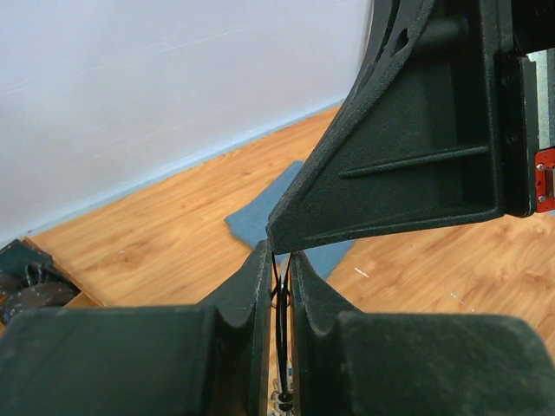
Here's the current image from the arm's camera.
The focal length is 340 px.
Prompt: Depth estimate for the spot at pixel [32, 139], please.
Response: Close to 55.0 centimeters.

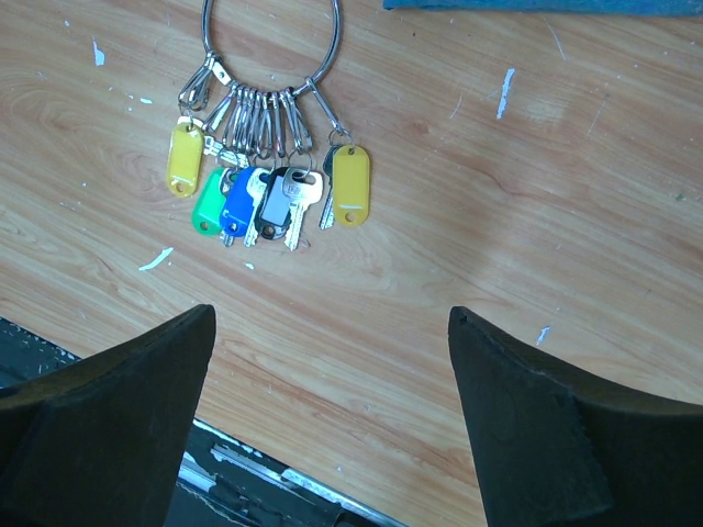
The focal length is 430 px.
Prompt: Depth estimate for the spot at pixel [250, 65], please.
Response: Close to 25.5 centimeters.

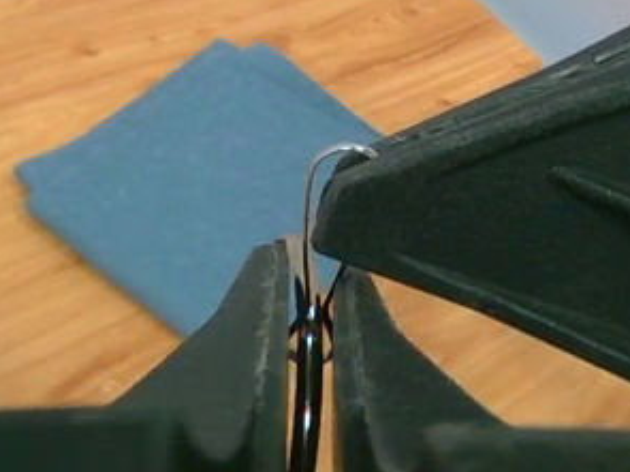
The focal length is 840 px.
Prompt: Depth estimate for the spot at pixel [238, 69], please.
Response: Close to 66.9 centimeters.

